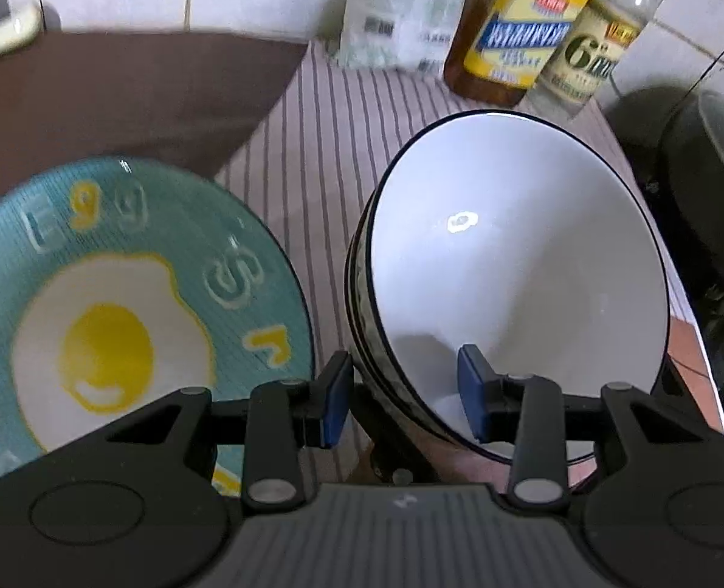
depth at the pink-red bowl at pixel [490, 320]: no pink-red bowl in this image
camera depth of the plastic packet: 30.6 cm
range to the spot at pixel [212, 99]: 30.8 cm
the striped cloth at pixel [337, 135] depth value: 32.3 cm
